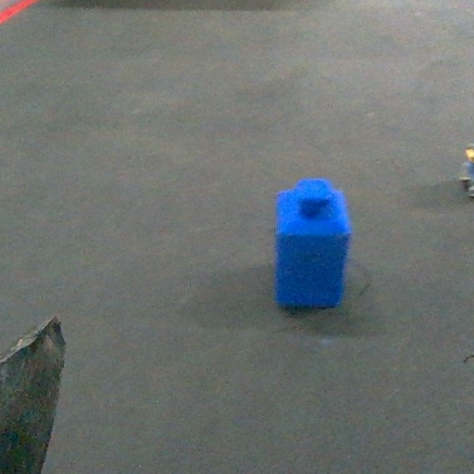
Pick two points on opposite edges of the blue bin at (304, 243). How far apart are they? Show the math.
Real size ≈ 4.7 cm
Edge pixels: (275, 243), (348, 243)
Size in the image = 348 - 275 = 73 px
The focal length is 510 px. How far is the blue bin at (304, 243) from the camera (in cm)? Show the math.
Depth = focal length × real size / size in the image = 510 × 4.7 / 73 = 32.8 cm
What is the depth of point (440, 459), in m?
0.281
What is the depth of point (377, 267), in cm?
39.6
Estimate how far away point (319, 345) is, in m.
0.343
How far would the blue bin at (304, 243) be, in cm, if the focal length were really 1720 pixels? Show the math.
Depth = focal length × real size / size in the image = 1720 × 4.7 / 73 = 110.7 cm
